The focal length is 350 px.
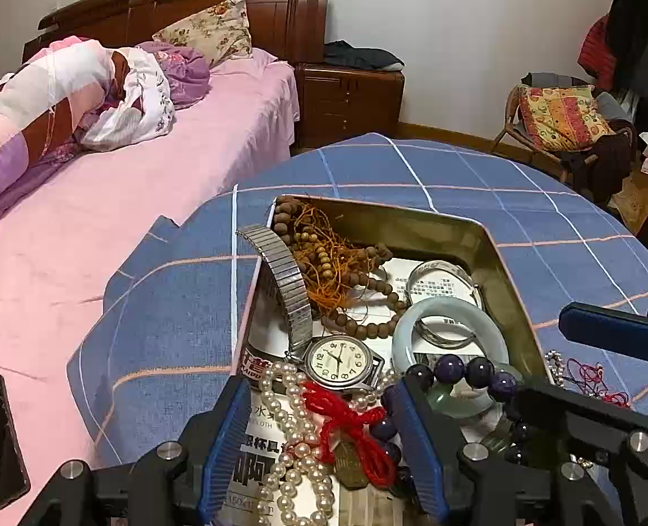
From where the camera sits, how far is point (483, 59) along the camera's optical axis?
1.711 metres

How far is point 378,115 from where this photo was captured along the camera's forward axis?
163.8 cm

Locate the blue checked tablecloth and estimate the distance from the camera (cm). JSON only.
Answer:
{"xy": [182, 312], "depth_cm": 19.8}

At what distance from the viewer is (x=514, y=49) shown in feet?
5.329

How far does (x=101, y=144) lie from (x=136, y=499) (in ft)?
3.068

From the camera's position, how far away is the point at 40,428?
24.3 cm

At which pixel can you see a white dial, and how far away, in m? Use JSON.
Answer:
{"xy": [338, 361], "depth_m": 0.174}

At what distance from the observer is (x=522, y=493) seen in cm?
5.8

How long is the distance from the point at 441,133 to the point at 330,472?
7.510 ft

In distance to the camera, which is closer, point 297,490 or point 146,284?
point 297,490

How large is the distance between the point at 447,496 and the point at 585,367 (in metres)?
0.215

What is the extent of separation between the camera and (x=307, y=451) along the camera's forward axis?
0.439ft

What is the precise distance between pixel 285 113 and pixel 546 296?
128.6 cm

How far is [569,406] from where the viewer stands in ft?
0.265

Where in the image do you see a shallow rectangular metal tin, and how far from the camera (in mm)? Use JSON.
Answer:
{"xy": [482, 256], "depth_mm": 228}

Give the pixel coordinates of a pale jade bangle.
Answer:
(450, 340)

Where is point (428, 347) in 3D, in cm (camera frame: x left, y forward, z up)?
(-6.4, 19.9, -5.0)

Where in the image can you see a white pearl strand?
[299,447]

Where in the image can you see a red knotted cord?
(349, 419)

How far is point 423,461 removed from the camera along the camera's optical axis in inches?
2.99

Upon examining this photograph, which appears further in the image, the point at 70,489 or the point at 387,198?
the point at 387,198

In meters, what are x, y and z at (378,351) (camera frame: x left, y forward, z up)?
(-0.032, 0.191, -0.050)

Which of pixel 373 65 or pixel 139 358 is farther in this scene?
pixel 373 65
